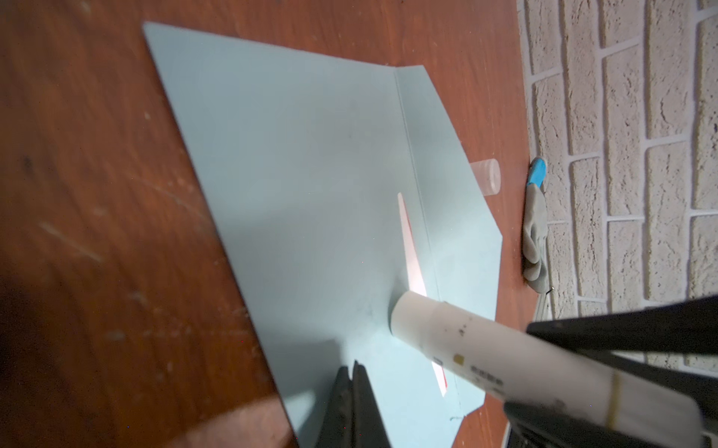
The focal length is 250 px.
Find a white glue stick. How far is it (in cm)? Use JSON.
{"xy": [447, 333], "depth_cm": 10.3}
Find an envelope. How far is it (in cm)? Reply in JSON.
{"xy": [310, 174], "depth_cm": 9.2}
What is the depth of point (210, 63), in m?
0.07
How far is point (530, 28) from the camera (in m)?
0.46
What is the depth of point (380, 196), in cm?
12.1
